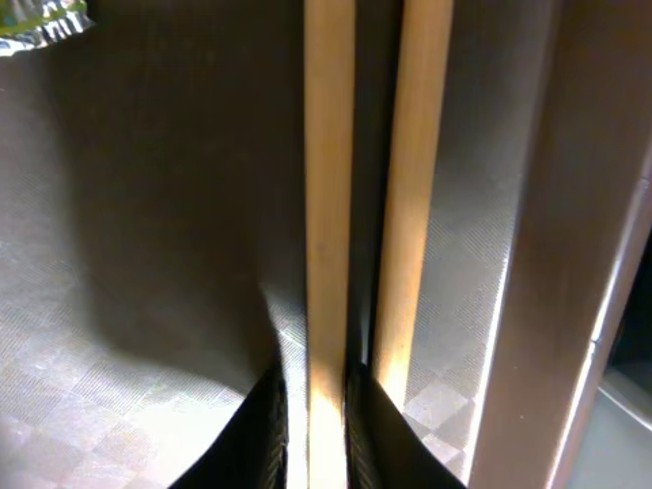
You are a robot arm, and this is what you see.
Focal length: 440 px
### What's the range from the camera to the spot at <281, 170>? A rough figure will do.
3 inches

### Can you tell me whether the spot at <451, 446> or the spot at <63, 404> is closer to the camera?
The spot at <63, 404>

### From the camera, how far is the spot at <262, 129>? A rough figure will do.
3 inches

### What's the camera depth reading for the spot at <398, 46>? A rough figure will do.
3 inches

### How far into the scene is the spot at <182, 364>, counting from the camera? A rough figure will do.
4 inches

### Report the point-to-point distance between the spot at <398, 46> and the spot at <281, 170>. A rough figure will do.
1 inch

